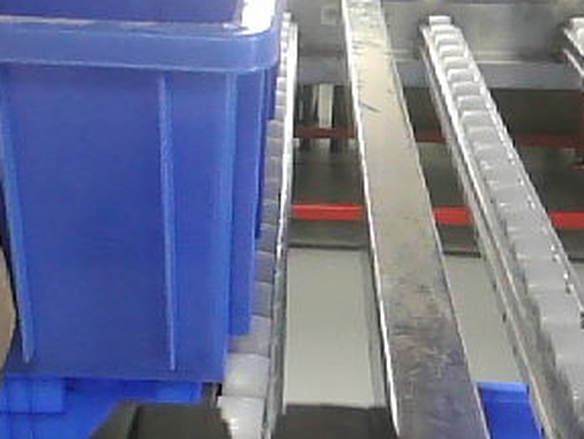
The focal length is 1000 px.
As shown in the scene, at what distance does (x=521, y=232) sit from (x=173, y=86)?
0.32m

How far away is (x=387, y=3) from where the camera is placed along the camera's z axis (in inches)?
40.78

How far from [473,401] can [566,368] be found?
0.308 feet

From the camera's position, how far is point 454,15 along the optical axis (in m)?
1.04

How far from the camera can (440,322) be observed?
469mm

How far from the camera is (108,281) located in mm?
418

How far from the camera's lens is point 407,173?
0.67 meters

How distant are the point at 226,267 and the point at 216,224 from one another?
0.02 metres

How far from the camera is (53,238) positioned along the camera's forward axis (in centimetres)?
41.0

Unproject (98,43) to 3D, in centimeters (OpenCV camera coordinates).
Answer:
(-6.8, -6.2, 35.5)

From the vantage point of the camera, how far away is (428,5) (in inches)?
40.84

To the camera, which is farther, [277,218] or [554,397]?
[277,218]

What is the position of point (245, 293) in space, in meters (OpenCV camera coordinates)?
(-0.021, 0.033, 0.449)

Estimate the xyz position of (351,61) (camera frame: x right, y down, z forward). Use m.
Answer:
(0.051, -0.138, 0.895)

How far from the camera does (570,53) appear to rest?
1.01m

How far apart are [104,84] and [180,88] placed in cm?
2.9

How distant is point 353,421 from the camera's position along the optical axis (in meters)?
0.11

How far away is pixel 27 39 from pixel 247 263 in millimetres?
140

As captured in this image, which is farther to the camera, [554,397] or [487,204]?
[487,204]

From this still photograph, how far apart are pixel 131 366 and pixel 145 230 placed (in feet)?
0.23
